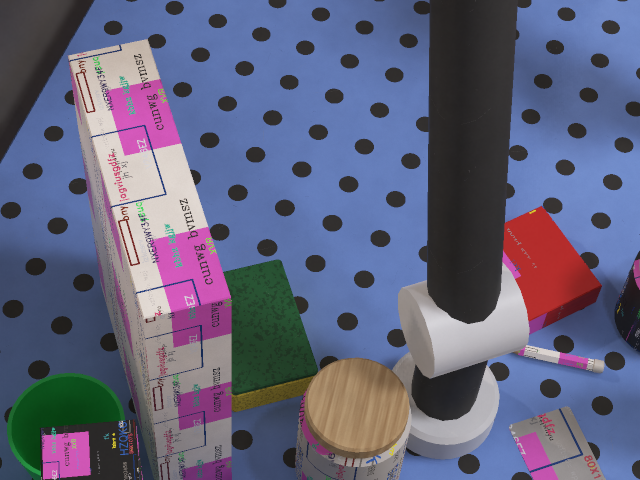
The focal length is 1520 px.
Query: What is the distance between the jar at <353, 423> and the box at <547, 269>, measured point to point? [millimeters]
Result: The distance is about 265 millimetres.
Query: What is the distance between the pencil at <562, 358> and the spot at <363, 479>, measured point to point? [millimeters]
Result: The distance is about 225 millimetres.
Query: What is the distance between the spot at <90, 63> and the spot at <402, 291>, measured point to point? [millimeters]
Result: The distance is about 271 millimetres.
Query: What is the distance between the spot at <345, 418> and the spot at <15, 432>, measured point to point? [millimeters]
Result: The distance is about 244 millimetres.
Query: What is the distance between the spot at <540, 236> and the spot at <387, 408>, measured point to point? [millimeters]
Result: The distance is about 263 millimetres.
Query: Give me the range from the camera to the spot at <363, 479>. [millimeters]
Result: About 1102 millimetres from the camera.
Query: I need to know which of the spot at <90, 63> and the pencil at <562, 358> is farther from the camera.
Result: The pencil at <562, 358>.
